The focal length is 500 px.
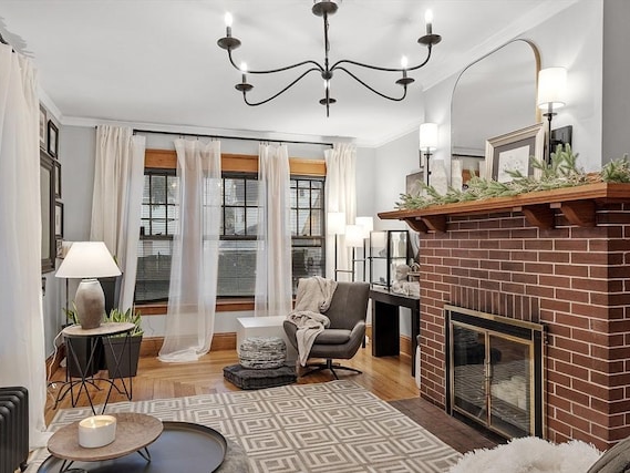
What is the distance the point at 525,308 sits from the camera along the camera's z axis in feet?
9.46

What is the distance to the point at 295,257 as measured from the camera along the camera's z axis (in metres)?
6.45

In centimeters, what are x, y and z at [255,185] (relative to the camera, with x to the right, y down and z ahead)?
(-76, -65, 632)

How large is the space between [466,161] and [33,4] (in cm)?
289

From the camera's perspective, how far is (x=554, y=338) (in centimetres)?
268

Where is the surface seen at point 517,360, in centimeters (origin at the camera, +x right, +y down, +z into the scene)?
(120, 73, 296)

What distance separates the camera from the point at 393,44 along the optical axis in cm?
348

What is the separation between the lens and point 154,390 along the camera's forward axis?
4402 mm

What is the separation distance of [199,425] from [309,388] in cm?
179

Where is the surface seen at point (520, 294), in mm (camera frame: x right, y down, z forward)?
(1204, 337, 2923)

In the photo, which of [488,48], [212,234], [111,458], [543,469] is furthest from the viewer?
[212,234]

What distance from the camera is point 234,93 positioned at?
14.9ft

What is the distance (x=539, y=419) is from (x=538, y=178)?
1324 mm

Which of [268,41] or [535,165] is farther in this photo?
[268,41]

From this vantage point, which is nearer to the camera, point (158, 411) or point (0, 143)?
point (0, 143)

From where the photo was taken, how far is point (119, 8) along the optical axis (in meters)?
2.91

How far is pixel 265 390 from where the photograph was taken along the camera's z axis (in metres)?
4.31

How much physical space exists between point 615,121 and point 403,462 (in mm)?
2175

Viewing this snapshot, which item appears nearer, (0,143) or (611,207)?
(611,207)

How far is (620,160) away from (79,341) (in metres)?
4.51

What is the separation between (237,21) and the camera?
3089mm

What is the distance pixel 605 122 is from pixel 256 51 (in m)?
2.28

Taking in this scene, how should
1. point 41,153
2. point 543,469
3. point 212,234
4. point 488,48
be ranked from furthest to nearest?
point 212,234
point 41,153
point 488,48
point 543,469
